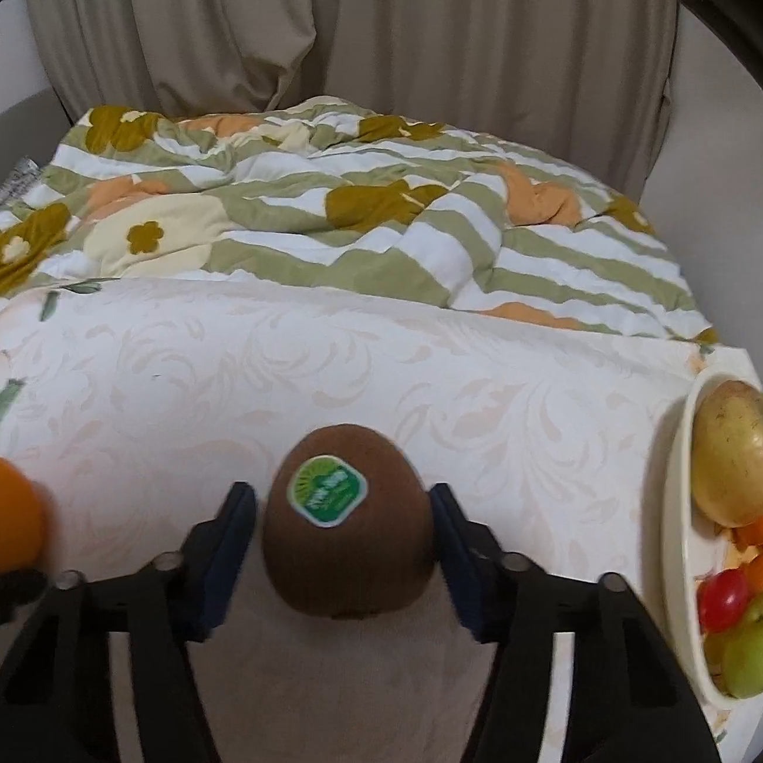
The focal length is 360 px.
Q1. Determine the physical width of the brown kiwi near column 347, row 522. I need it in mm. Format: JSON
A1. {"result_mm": 49}

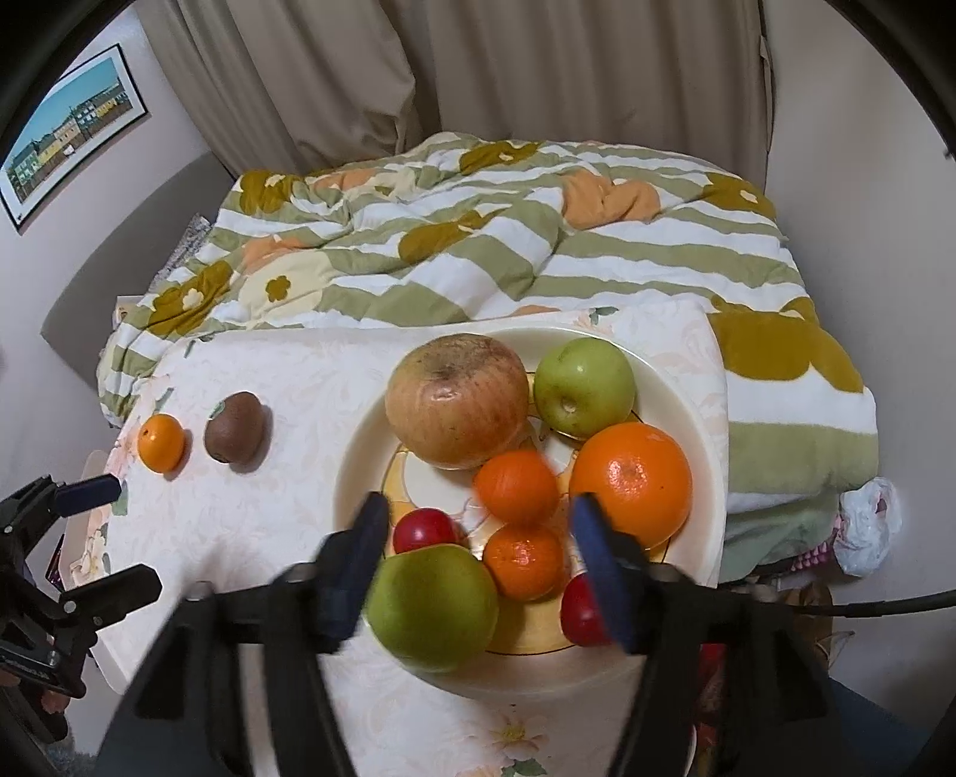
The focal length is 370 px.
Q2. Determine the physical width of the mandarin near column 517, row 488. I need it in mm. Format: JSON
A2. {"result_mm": 34}

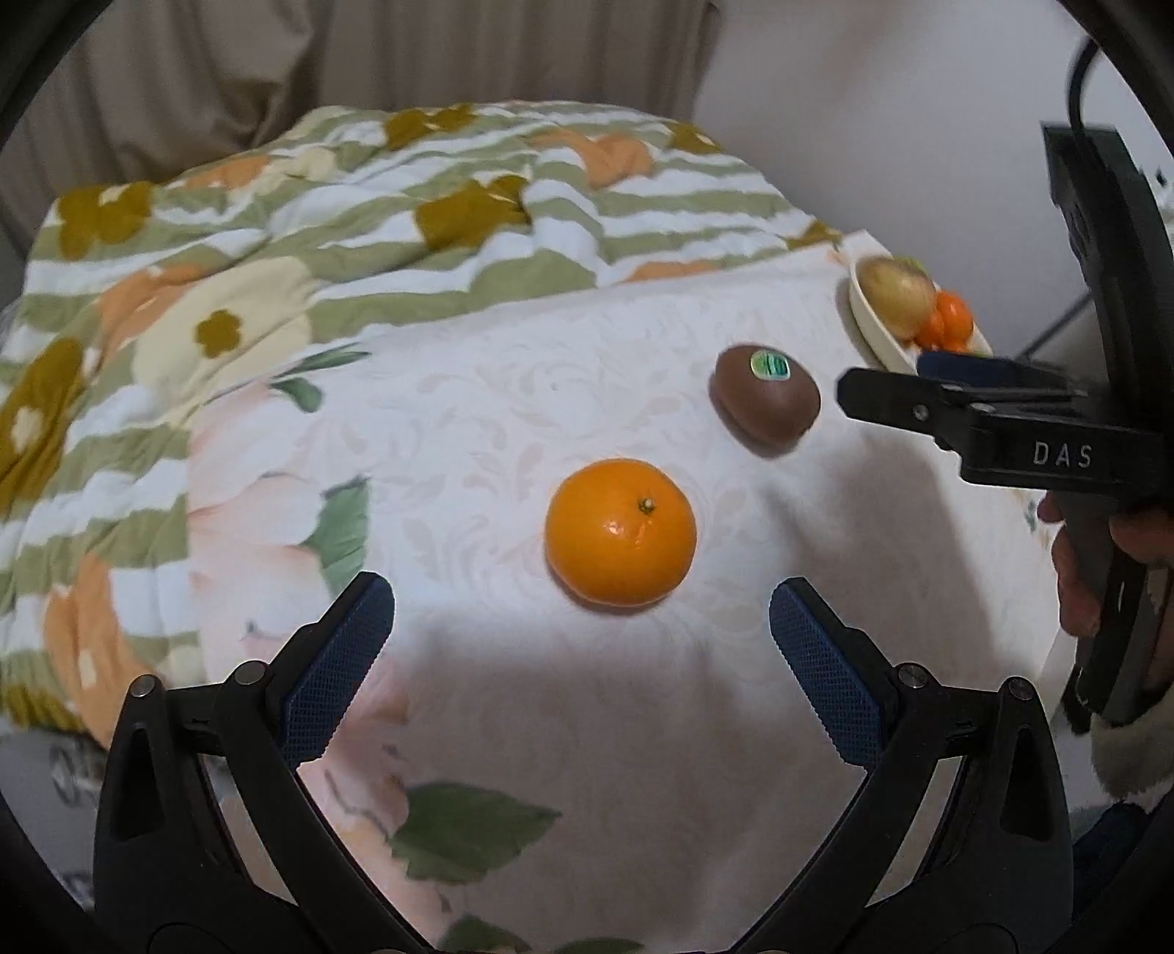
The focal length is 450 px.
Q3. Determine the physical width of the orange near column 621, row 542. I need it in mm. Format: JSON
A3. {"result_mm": 57}

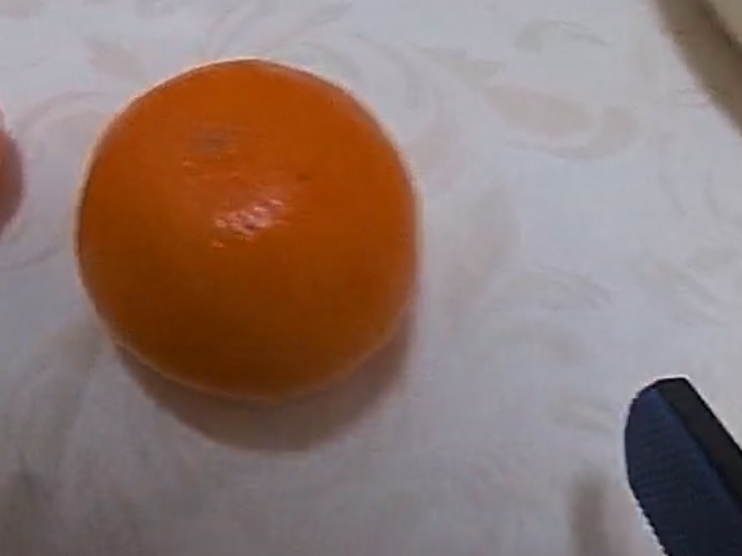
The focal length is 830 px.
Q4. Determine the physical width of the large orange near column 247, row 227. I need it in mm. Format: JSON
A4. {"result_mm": 54}

